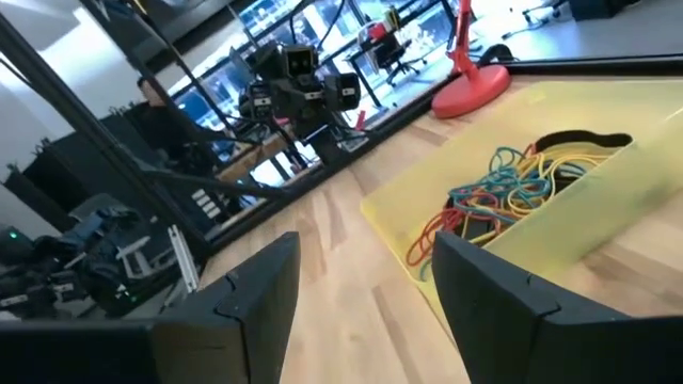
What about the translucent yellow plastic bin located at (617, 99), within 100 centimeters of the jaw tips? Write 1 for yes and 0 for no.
1
